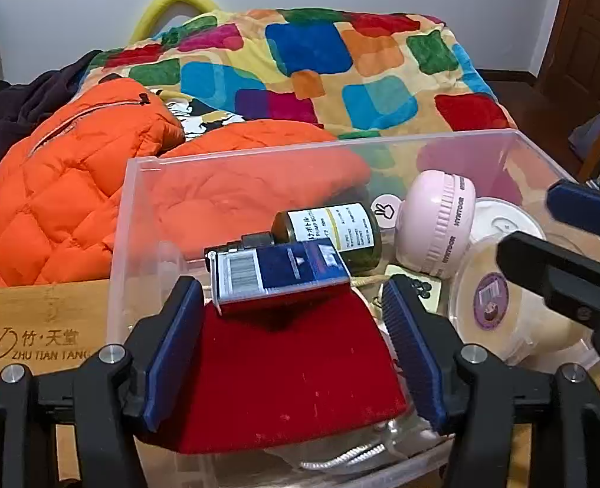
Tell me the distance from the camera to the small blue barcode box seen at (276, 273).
0.12 m

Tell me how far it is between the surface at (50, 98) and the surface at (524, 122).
2.03 m

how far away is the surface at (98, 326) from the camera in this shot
0.18 m

